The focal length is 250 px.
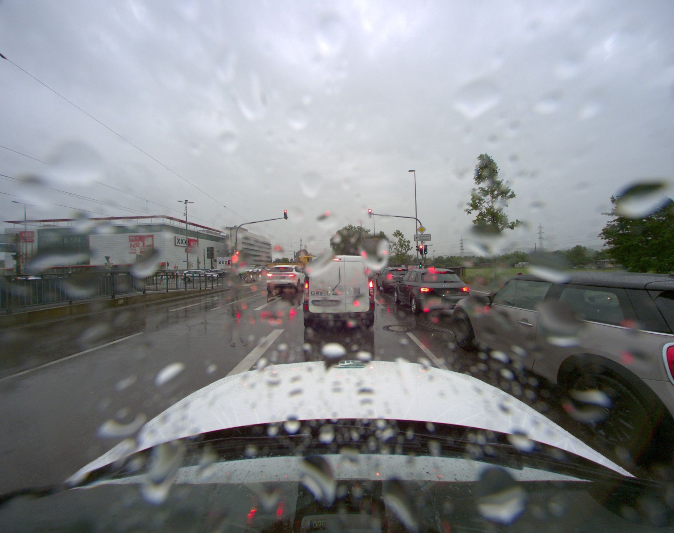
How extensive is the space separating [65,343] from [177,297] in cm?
477

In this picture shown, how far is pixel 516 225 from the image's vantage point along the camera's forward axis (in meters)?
15.4

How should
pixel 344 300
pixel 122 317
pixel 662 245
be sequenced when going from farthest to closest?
pixel 662 245
pixel 122 317
pixel 344 300

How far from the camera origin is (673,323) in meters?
1.92

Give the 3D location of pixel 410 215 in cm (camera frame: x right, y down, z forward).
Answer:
(628, -449, 2308)

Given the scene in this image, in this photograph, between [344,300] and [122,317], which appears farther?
[122,317]

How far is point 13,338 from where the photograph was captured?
589 centimetres

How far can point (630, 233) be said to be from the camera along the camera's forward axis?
31.1 m

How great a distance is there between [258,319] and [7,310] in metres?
8.72

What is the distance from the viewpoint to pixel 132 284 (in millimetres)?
10187

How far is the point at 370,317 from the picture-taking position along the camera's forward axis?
589 centimetres

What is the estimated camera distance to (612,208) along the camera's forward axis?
31.4 metres

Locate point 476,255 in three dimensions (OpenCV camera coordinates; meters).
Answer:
(11.55, -0.76, 21.66)

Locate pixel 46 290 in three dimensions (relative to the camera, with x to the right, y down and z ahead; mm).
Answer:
(-8448, 711, 7207)

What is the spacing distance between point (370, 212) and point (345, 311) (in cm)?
1825

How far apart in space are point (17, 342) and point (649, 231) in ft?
165

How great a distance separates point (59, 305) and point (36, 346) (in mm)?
1296

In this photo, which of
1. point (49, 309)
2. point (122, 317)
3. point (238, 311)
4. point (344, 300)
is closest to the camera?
point (344, 300)

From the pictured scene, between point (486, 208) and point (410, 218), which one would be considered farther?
point (410, 218)

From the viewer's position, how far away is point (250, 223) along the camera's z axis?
2328 centimetres

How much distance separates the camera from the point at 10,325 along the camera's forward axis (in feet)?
20.7

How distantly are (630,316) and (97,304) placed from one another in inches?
492

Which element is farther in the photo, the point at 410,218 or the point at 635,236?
the point at 635,236
